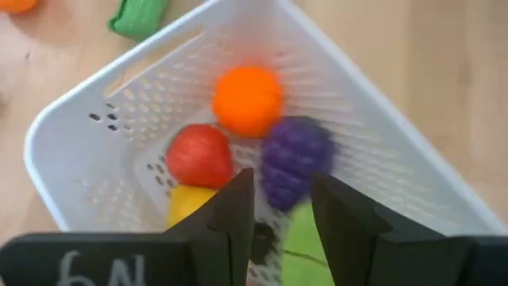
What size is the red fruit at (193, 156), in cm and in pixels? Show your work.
Physical size ≈ 4.2 cm
Opposite edges: (166, 156), (231, 156)
Apparent size = 231 - 166 = 65 px
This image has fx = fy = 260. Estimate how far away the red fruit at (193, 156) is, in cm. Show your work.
Depth = focal length * physical size / apparent size = 260 * 4.2 / 65 = 16.8 cm
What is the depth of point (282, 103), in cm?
17.9
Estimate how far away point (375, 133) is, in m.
0.137
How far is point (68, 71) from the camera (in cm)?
22.0
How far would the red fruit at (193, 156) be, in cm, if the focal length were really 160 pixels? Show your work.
Depth = focal length * physical size / apparent size = 160 * 4.2 / 65 = 10.3 cm
